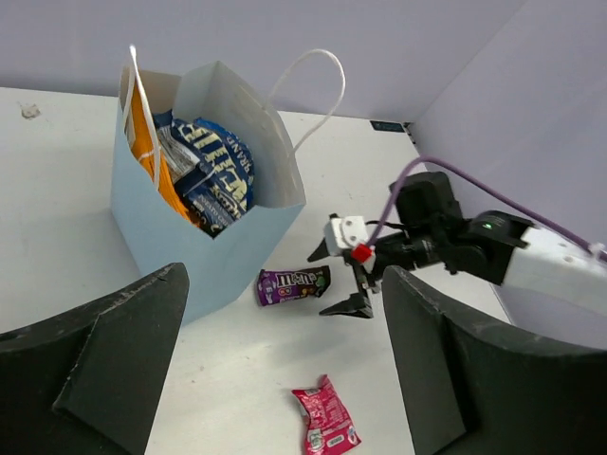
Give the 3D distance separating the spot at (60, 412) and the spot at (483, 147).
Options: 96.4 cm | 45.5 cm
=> 96.4 cm
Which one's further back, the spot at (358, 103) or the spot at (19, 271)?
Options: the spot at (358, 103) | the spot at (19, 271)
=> the spot at (358, 103)
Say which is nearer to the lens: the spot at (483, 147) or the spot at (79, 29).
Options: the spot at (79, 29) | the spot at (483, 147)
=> the spot at (79, 29)
